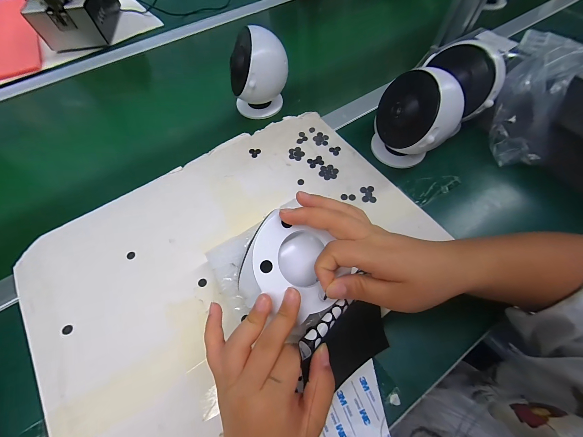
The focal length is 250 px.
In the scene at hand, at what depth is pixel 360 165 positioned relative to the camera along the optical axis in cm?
39.7

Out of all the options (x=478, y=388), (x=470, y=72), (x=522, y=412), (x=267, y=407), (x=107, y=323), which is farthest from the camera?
(x=470, y=72)

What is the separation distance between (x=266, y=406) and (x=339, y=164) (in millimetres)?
330

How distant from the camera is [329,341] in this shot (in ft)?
0.88

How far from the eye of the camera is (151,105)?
1011 mm

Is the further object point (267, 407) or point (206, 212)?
point (206, 212)

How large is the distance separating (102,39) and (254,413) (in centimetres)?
78.0

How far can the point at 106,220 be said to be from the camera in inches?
13.66

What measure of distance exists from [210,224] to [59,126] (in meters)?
0.90

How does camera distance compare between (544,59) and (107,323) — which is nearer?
(107,323)

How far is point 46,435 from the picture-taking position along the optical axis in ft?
0.81

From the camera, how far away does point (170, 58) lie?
956 millimetres

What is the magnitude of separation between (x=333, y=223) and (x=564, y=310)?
0.21 metres

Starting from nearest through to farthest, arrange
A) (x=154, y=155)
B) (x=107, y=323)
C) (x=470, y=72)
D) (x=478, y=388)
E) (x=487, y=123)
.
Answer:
(x=478, y=388) → (x=107, y=323) → (x=470, y=72) → (x=487, y=123) → (x=154, y=155)

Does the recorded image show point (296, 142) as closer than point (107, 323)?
No

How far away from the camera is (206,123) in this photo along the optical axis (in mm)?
1138

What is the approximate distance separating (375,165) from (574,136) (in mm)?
262

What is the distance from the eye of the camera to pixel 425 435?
230 millimetres

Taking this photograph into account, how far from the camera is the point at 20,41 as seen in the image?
588mm

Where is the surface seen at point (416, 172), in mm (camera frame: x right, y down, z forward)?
(195, -72, 390)

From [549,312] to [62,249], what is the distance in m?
0.54

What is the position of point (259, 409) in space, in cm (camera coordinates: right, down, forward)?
(-2.0, 12.3, 15.9)

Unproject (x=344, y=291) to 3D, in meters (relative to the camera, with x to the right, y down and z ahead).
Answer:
(0.041, 0.056, 0.191)
